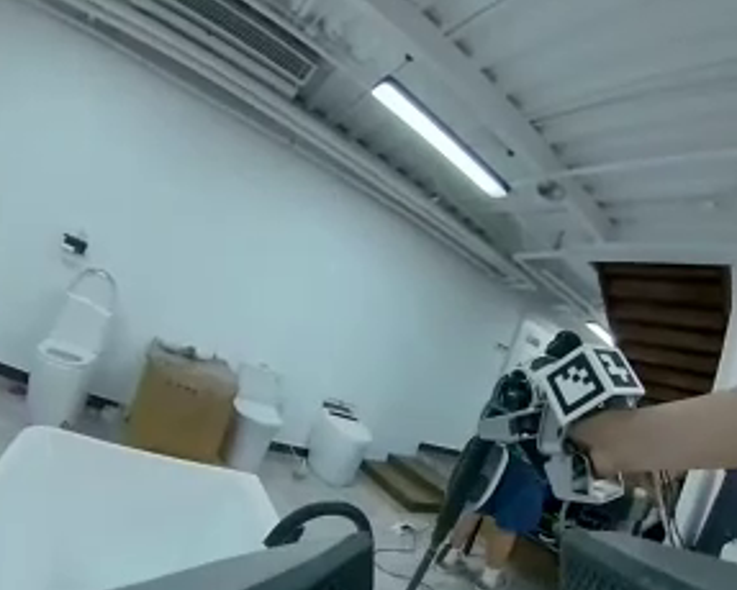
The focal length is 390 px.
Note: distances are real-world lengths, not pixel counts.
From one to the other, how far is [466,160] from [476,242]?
1.406 m

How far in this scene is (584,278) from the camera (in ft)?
12.507

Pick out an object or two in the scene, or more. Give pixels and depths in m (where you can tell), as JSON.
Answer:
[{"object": "faucet", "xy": [332, 511], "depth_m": 0.572}, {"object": "tub", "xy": [50, 534]}]

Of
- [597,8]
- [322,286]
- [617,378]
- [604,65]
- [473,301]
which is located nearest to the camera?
[617,378]

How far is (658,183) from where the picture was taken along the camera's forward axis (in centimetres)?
218.3

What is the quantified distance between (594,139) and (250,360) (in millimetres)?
3114

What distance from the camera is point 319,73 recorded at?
292.6 cm

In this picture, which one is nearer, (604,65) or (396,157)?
(604,65)

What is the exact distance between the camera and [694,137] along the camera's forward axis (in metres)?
1.680

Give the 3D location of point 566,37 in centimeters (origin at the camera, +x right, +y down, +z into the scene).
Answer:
(91.7, -136.4, 164.9)

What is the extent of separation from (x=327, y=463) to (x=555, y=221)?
119.40 inches

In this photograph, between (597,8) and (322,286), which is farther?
(322,286)

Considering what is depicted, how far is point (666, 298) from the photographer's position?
2.888 metres

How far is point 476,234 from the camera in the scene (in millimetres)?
4132

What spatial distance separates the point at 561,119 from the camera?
2.205 meters

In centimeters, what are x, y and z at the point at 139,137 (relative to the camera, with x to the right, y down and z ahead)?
(-177.8, -121.8, 286.8)

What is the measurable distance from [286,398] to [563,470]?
3.314 meters

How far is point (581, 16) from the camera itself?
58.71 inches
